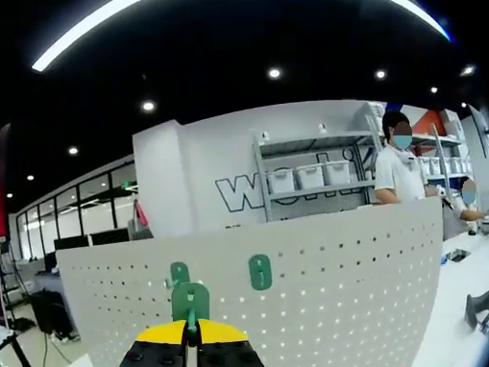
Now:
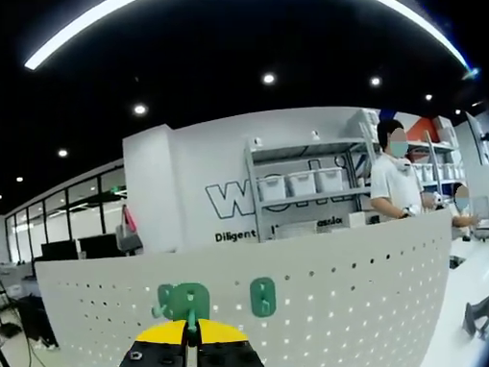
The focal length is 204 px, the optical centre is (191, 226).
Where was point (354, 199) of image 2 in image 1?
[363, 192]
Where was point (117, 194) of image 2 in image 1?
[128, 189]
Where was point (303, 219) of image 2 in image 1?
[312, 212]
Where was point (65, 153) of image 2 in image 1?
[76, 150]
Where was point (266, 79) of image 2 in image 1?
[272, 73]
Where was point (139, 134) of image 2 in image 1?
[148, 130]
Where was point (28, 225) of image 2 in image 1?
[39, 222]
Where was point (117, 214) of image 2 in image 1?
[129, 209]
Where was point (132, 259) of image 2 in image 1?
[150, 241]
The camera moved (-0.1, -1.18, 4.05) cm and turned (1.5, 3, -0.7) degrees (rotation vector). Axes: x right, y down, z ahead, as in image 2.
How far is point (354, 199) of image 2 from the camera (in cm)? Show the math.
Match in image 1: (363, 192)
Lens distortion: too large to triangulate
Depth ~ 204.7 cm
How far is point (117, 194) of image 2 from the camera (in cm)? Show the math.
Match in image 1: (128, 189)
Lens distortion: small
Corrected for the turn = (128, 189) rotated by (-1.5, -3, 0.7) degrees = (117, 193)
Shift in y = 193 - 194 = -1 px, too small to triangulate
Depth ~ 356.5 cm
